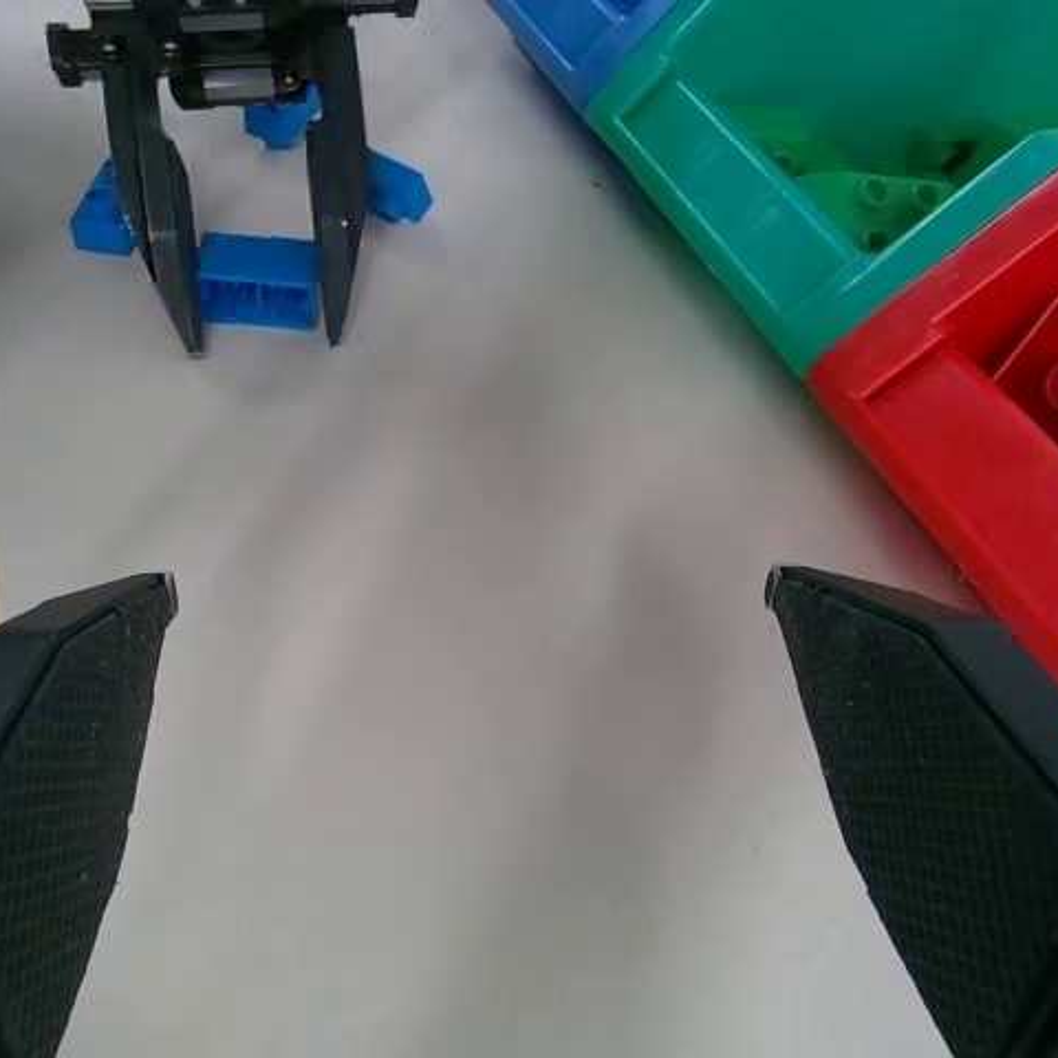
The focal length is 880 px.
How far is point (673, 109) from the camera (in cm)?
24.4
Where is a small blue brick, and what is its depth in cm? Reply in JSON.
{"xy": [258, 281], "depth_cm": 22.3}
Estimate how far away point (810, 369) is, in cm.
20.5
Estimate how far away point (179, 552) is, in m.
0.188
